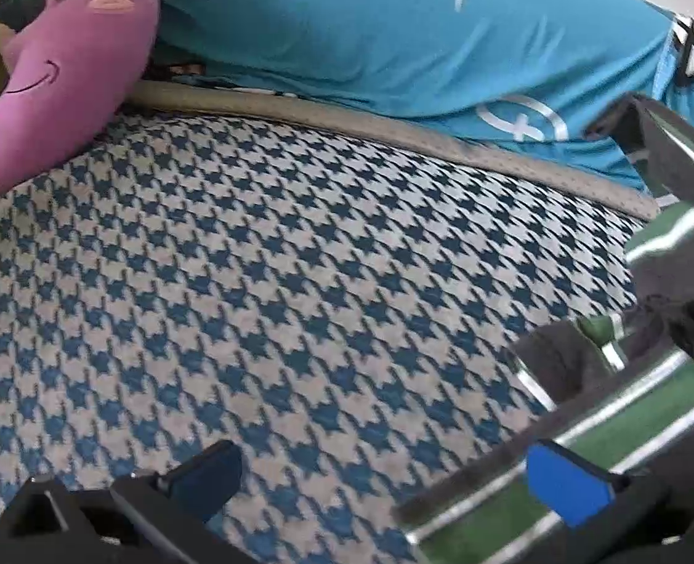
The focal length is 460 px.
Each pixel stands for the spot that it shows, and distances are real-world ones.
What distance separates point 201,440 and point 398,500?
0.089 m

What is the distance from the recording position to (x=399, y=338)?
226 mm

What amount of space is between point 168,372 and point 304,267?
93 millimetres

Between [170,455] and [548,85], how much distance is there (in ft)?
1.154

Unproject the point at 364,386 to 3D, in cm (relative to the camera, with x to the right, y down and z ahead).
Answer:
(0.8, 4.8, 20.8)

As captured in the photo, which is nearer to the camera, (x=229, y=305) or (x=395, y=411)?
(x=395, y=411)

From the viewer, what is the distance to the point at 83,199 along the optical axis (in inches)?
11.21

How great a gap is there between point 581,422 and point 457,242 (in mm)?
131

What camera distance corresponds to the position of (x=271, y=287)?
0.805 feet

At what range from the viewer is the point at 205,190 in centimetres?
29.6

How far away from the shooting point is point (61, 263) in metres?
0.252

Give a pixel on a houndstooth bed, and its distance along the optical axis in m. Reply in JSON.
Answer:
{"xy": [257, 283], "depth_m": 0.247}

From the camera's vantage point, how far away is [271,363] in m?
0.215

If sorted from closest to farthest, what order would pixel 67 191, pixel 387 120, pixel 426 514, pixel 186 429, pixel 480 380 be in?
pixel 426 514, pixel 186 429, pixel 480 380, pixel 67 191, pixel 387 120

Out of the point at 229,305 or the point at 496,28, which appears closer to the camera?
the point at 229,305

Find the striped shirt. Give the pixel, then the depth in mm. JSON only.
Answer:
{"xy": [657, 449], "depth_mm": 164}

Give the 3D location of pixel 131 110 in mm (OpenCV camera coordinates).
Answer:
(-200, -162, 372)

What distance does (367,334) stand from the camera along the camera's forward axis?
227 mm

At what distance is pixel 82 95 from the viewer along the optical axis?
0.280 m
